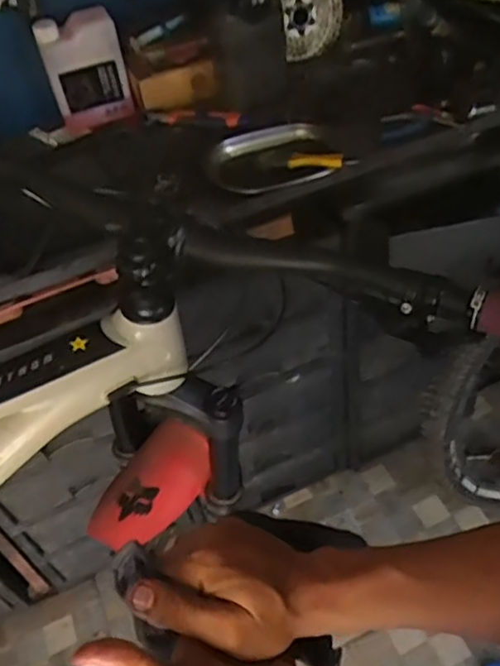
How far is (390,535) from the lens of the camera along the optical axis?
1.534 meters

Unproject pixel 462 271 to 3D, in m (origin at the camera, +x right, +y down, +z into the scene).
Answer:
(0.370, -0.106, 1.124)

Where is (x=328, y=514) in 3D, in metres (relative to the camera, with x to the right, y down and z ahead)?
(0.190, 0.439, 1.582)

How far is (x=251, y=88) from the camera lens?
1101 millimetres

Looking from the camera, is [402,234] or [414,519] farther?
[414,519]

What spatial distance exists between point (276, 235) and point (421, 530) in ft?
2.778

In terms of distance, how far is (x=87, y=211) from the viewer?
597 mm

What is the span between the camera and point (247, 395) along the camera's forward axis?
4.218 feet

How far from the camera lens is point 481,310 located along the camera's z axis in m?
0.475

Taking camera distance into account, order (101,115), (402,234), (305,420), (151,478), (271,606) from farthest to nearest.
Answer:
(305,420) → (101,115) → (402,234) → (151,478) → (271,606)

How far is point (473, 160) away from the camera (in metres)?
1.146

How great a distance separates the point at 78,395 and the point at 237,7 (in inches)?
30.61

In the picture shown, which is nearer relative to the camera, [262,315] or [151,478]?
[151,478]

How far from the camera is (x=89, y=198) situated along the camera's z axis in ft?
1.947

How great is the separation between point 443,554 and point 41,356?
1.173ft

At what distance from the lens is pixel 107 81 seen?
3.624ft

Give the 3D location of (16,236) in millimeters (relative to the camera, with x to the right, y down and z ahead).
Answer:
(-329, -137, 955)

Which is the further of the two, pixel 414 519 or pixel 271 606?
pixel 414 519

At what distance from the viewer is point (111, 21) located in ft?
3.452

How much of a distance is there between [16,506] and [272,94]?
2.875 feet

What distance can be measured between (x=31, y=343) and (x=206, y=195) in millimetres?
354

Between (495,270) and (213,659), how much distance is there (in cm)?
89.8

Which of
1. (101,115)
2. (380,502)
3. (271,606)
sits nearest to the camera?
(271,606)
